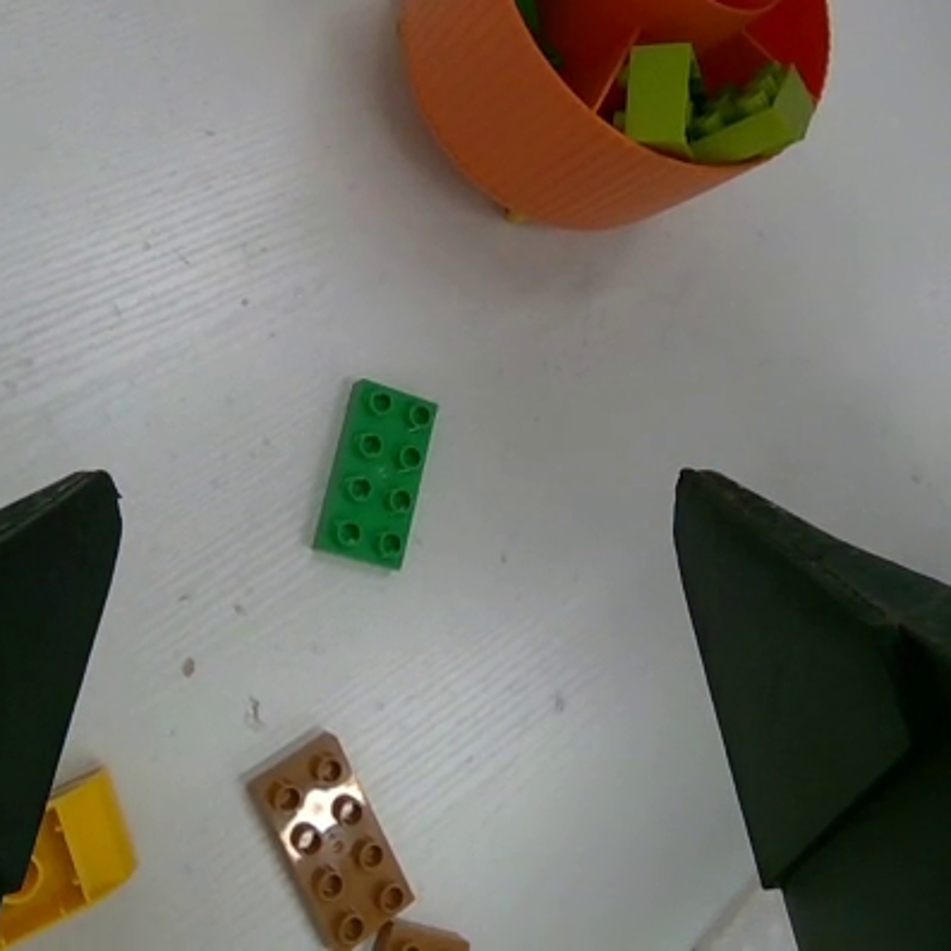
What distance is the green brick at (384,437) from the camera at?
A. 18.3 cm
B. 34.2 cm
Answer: B
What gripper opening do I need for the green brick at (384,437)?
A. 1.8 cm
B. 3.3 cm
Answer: B
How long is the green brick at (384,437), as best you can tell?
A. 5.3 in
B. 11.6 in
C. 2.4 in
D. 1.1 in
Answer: C
